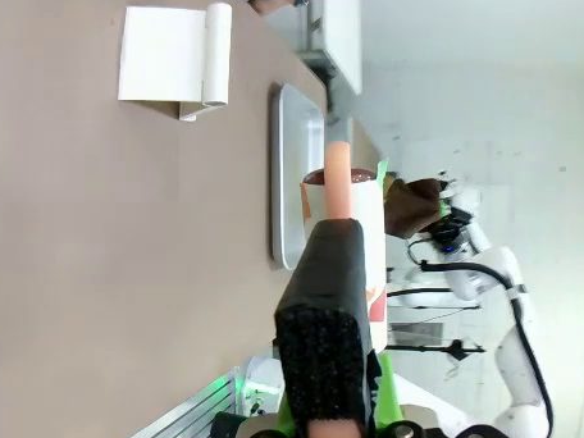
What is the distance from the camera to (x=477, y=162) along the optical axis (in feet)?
12.902

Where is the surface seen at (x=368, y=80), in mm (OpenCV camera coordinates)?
(732, -1379, 4387)

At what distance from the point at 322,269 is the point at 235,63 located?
64.2cm

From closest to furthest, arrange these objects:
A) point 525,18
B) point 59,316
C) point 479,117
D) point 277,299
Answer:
1. point 59,316
2. point 277,299
3. point 525,18
4. point 479,117

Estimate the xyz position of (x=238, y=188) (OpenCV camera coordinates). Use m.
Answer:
(-0.083, -0.048, 0.717)

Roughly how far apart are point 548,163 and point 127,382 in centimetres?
407.5

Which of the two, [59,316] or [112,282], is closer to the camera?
[59,316]

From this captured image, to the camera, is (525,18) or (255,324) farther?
(525,18)

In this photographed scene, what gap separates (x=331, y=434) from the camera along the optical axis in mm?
100

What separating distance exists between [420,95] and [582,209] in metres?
1.814

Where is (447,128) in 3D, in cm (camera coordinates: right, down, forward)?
(141.9, -85.5, 405.9)

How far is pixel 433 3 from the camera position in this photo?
3044 millimetres

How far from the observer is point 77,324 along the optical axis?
0.380m

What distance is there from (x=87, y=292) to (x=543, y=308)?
4066 millimetres

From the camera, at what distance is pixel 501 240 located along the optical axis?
3812 millimetres

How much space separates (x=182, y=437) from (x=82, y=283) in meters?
0.540

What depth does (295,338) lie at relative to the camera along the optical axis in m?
0.097

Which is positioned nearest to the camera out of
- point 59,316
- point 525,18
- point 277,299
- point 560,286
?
point 59,316

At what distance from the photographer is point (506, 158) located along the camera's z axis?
150.32 inches

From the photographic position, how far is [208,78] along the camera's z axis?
45.3cm

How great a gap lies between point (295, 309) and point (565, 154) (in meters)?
4.265

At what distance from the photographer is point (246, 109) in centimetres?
74.2

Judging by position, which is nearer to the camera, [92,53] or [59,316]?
[59,316]
